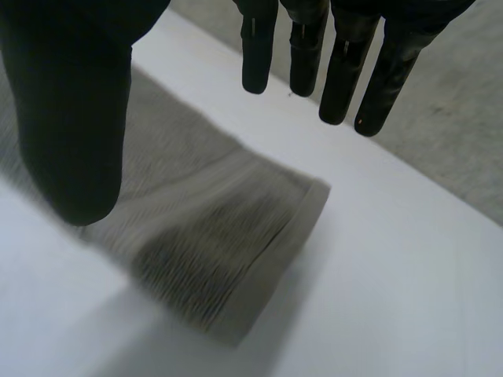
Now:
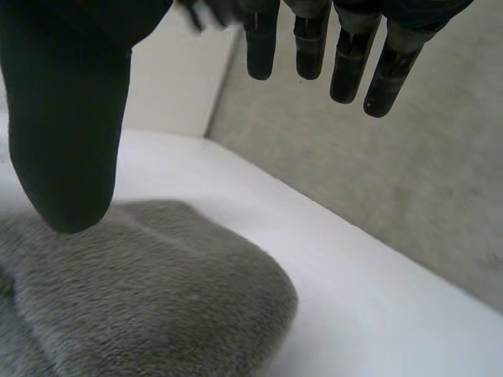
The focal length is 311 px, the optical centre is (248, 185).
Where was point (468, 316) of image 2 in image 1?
[304, 112]
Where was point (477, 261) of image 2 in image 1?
[322, 70]
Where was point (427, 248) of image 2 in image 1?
[286, 63]
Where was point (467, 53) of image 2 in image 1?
out of view
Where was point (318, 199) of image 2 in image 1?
[197, 21]
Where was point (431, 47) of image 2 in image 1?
out of view
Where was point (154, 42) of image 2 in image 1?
out of view
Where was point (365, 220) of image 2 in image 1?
[237, 40]
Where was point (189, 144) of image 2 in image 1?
out of view
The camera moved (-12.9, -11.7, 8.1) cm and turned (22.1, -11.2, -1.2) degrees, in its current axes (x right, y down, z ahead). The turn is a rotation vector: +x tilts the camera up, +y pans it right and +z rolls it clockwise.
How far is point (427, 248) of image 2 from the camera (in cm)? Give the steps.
Same point in image 1: (286, 63)
Lens distortion: small
With the camera's turn undone = (286, 63) rotated by (-22.1, 11.2, 1.2) degrees = (347, 188)
Shift in x = 347 - 427 = -80 px
Pixels from centre = 347 - 248 = 99 px
Depth = (focal length · move right - pixels from centre · move ahead) / shift = (311 · (-12.9) - 99 · 8.1) / (-80) = (-4011.9 - 801.9) / (-80) = -4813.8 / (-80) = 60.2 cm
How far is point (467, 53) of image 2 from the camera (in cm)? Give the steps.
Same point in image 1: out of view, so can't triangulate
Depth by eye ≈ 54.5 cm
